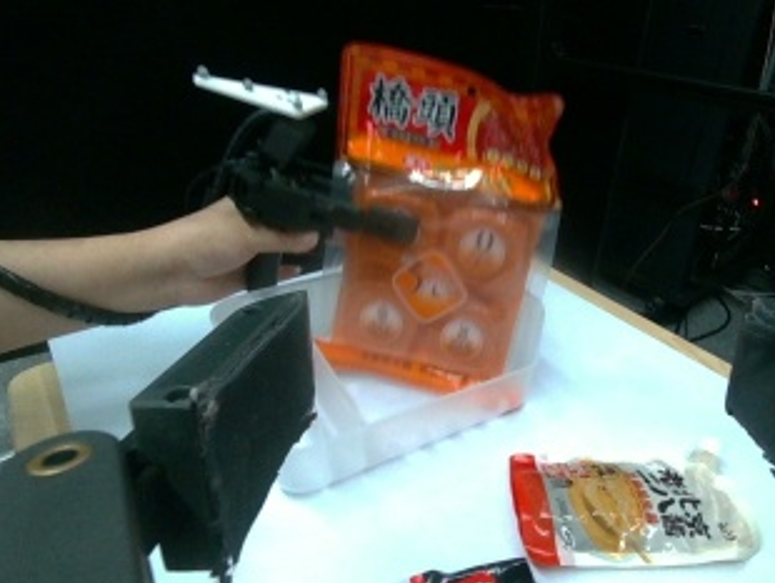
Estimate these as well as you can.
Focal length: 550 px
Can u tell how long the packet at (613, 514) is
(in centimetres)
15.6 cm
